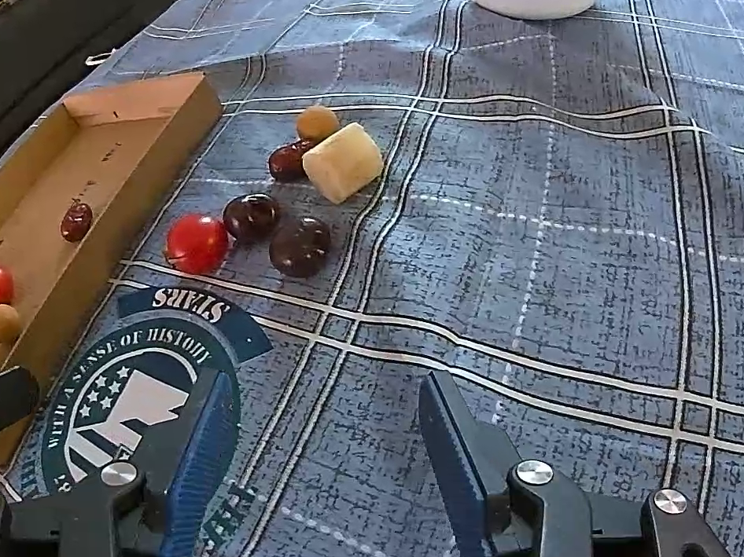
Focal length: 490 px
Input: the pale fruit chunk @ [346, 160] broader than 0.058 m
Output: no
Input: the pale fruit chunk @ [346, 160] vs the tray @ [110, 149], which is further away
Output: the tray
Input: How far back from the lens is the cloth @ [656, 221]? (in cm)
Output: 18.1 cm
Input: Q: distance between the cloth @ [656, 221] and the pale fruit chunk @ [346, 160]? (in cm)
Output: 15.5 cm
